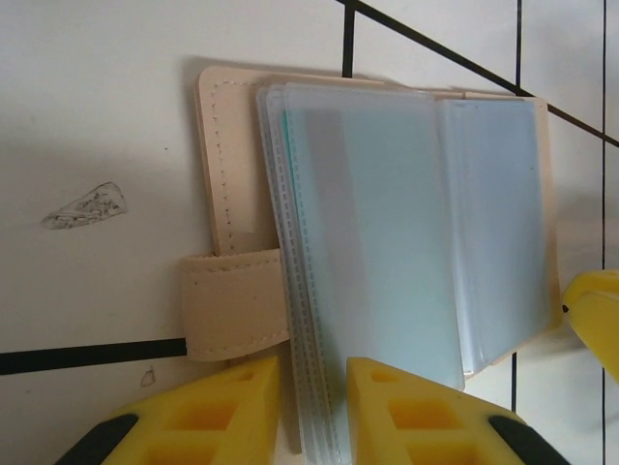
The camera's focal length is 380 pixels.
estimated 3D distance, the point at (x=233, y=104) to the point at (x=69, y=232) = 47 mm
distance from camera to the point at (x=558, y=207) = 191 mm
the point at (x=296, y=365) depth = 93 mm
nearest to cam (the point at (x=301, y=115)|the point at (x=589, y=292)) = the point at (x=301, y=115)
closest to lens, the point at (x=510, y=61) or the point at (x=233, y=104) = the point at (x=233, y=104)
